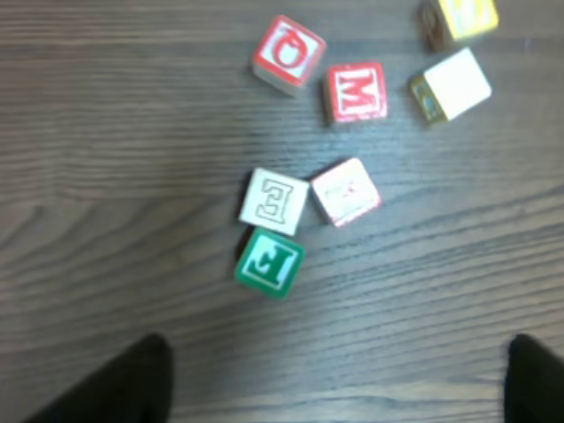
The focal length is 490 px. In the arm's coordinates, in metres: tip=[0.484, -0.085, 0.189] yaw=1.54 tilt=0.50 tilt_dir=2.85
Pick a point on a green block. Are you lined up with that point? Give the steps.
Green block: pixel (267, 265)
Where the gripper would land: (285, 260)
Gap right in the image ≈ -0.009 m
Gap up in the image ≈ -0.003 m
Image right, in the arm's axes = (cos(yaw), sin(yaw)) = (cos(1.54), sin(1.54)) = (0.031, 1.000)
Image up, in the arm's axes = (-sin(yaw), cos(yaw)) = (-1.000, 0.031)
Move = gap right * image right + gap up * image up = -0.009 * (0.031, 1.000) + (-0.003) * (-1.000, 0.031) = (0.003, -0.009) m
Goal = tip + move = (0.484, -0.085) + (0.003, -0.009) = (0.487, -0.094) m
Length of the move = sqrt(0.003^2 + (-0.009)^2) = 0.009 m
Lined up (within 0.02 m)? 0.009 < 0.02, so yes
